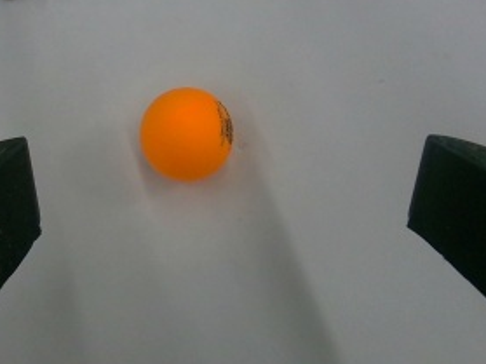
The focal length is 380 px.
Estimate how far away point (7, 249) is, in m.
0.076
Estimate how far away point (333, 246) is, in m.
0.167
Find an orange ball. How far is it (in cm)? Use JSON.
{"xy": [185, 126], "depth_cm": 14.9}
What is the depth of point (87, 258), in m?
0.167
